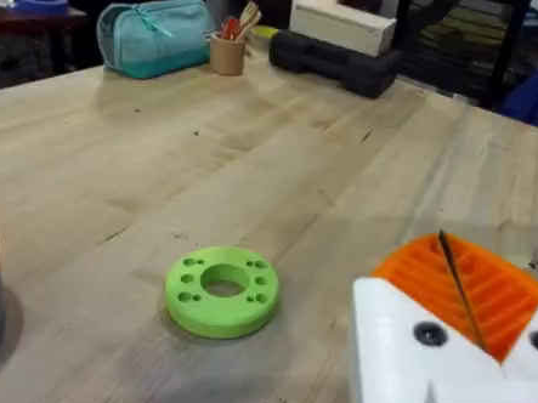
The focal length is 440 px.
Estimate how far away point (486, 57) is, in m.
1.578
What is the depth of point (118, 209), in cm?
42.3
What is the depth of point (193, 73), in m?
0.738
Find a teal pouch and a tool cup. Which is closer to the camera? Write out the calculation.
Teal pouch: at (156, 34), depth ≈ 67.3 cm
Tool cup: at (227, 51), depth ≈ 74.3 cm
Comparison: 67.3 < 74.3
Answer: teal pouch
